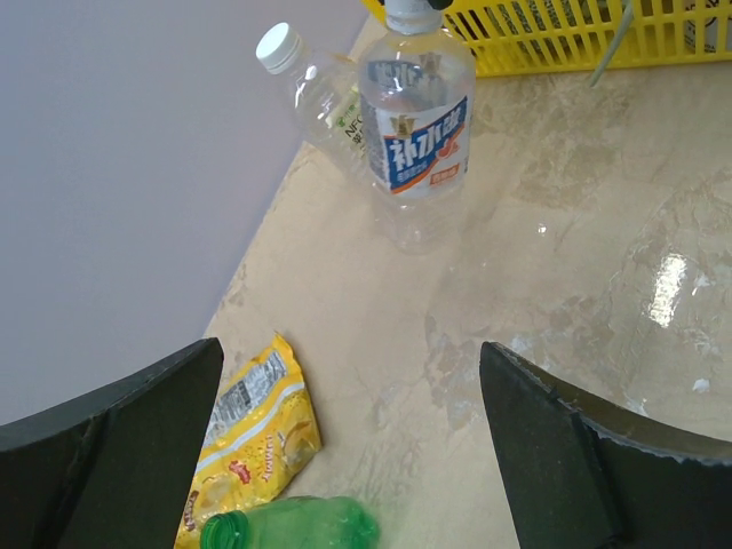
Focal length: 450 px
From the camera's view, does the gripper sit left or right of the green plastic bottle?
right

Based on the image, should the gripper go left or right to approach the white cap seen at (280, 46)?
left

Determine whether a 20 centimeters forward translation of the gripper moves the fingertips beyond the point level with the white cap seen at (280, 46). Yes or no?
No.

Is the gripper to the left or right of the yellow snack packet in the image?
right

In this wrist-camera image, is the green plastic bottle closer to the camera than the yellow snack packet or farther from it?
closer

To get to the white cap seen at (280, 46), what vertical direction in the photo does the green plastic bottle need to move in?
up

Regarding the picture, is the yellow snack packet down or up from the white cap seen at (280, 46)?
down

